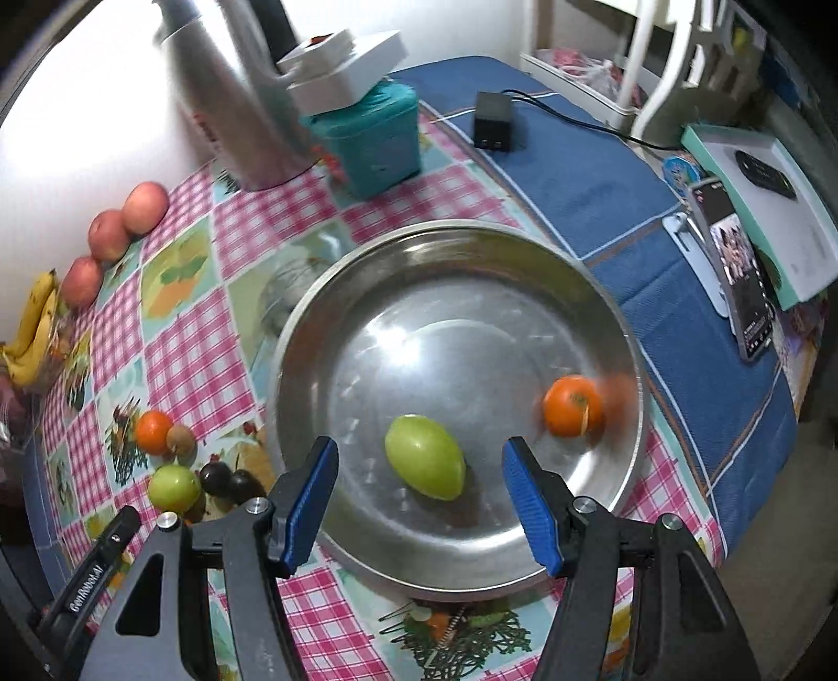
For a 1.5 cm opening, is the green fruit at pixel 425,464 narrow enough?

No.

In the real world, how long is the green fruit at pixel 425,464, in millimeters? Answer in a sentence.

The span of the green fruit at pixel 425,464 along its longest direction is 55 mm.

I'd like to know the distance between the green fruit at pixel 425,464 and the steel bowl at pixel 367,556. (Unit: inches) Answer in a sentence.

The straight-line distance between the green fruit at pixel 425,464 and the steel bowl at pixel 367,556 is 2.6 in.

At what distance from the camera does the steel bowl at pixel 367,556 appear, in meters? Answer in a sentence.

Relative to the camera, the steel bowl at pixel 367,556 sits at a depth of 0.159 m.

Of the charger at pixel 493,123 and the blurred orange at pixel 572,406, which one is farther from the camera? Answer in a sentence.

Given the blurred orange at pixel 572,406 and the charger at pixel 493,123, the farther one from the lens is the charger.

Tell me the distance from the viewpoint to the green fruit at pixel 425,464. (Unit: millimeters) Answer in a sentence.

From the viewpoint of this photo, the green fruit at pixel 425,464 is 160 mm away.

